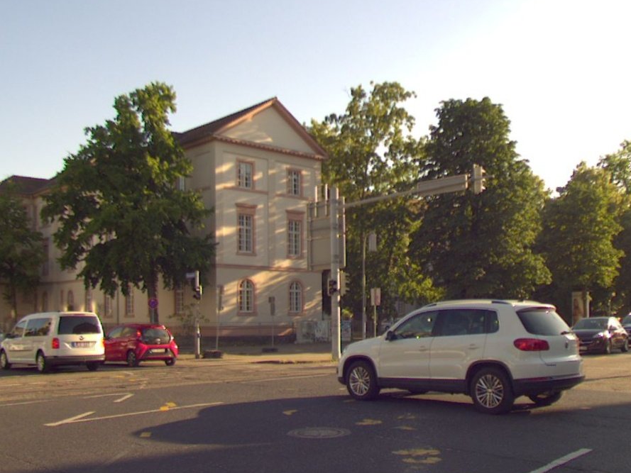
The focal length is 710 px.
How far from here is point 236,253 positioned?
45.5 meters

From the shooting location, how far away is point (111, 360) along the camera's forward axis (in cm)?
2131

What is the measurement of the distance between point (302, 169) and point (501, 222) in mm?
14077

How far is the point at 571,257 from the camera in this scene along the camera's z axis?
5622 cm

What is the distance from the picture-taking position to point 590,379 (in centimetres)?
943

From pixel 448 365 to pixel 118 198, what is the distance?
115 ft

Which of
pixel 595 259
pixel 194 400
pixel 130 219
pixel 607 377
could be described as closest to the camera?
pixel 607 377

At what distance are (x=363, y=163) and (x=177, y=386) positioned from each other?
3918cm

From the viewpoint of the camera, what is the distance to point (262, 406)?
432 inches

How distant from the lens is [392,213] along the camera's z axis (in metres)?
50.7

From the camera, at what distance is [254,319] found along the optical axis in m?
45.9

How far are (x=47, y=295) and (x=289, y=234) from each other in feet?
87.2

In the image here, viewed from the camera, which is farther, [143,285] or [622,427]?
[143,285]

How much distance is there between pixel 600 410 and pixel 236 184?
37473 mm

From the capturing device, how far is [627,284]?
6780 cm

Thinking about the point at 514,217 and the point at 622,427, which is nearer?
the point at 622,427

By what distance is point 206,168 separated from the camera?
4585 centimetres

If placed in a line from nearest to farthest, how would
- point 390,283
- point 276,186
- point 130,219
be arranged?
1. point 130,219
2. point 276,186
3. point 390,283

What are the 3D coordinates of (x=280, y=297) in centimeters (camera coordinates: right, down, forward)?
(-233, 400, 4748)

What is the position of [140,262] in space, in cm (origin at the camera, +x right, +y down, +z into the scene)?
(-961, 144, 3964)

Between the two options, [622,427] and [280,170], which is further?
[280,170]

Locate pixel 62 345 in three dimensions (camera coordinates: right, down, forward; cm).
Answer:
(-715, 302, 2031)

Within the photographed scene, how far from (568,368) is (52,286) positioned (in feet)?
195
